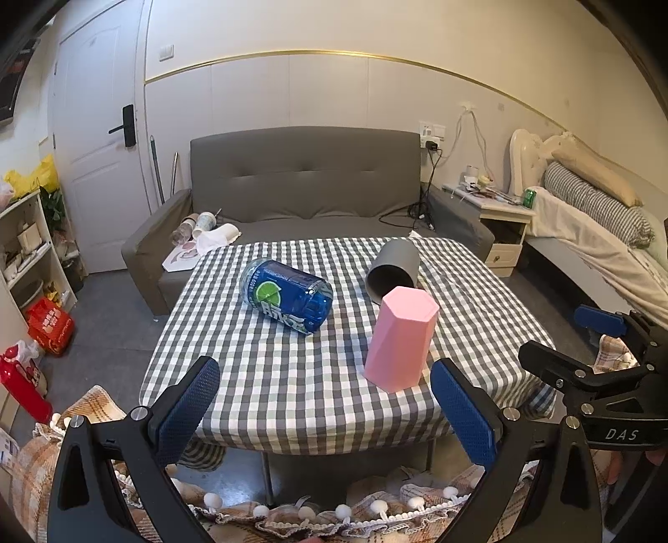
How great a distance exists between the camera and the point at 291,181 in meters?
1.15

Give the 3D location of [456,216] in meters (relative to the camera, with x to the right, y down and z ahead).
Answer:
(0.561, -0.294, 0.964)

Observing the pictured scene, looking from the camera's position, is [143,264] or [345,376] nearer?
[345,376]

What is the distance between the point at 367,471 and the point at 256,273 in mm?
645

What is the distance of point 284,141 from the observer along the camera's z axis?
107.1cm

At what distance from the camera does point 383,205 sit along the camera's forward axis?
1230 millimetres

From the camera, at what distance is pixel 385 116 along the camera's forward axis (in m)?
1.10

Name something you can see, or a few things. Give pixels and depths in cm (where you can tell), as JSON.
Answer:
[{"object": "grey sofa", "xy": [304, 183], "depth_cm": 115.9}, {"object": "blue plastic bottle", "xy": [288, 295], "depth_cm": 29.5}, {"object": "checked table", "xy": [292, 376], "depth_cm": 26.7}, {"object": "nightstand", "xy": [503, 230], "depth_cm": 131.5}, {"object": "pink hexagonal cup", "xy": [400, 339], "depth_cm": 21.4}, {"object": "grey round cup", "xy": [393, 269]}]

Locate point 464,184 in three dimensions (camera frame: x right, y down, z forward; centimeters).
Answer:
(77.0, -55.8, 118.6)

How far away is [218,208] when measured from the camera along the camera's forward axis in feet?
3.79

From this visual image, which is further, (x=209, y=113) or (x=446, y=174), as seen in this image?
(x=446, y=174)

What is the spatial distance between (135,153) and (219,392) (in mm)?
1511

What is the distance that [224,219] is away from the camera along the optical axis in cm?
116.5

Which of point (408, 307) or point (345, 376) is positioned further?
point (345, 376)

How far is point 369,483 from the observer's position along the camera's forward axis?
1.339 feet

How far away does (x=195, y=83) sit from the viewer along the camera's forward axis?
0.88 meters

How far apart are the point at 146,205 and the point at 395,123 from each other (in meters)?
1.49

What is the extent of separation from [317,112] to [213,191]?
652 millimetres
